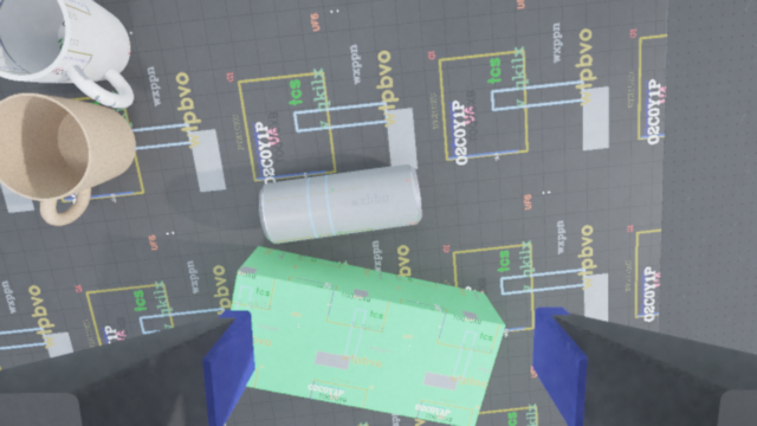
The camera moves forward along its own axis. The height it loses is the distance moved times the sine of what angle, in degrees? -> 78
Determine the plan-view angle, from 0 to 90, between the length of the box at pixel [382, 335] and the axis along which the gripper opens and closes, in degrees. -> 14
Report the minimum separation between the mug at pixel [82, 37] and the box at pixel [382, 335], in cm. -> 15.5
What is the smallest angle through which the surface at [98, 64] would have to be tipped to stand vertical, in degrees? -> 5
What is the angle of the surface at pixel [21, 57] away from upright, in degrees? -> 4
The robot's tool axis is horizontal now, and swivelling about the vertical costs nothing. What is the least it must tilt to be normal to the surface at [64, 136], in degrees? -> 89
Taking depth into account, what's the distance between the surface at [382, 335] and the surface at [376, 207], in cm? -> 10.6
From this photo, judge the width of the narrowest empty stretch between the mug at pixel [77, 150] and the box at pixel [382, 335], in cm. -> 13.1
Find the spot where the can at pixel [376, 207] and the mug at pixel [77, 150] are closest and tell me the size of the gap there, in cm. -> 11.9
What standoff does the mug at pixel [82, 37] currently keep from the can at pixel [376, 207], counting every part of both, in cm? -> 12.1
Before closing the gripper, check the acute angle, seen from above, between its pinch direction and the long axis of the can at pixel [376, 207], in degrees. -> 6
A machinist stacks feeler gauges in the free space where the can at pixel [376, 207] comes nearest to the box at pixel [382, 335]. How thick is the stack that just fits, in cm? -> 1.6
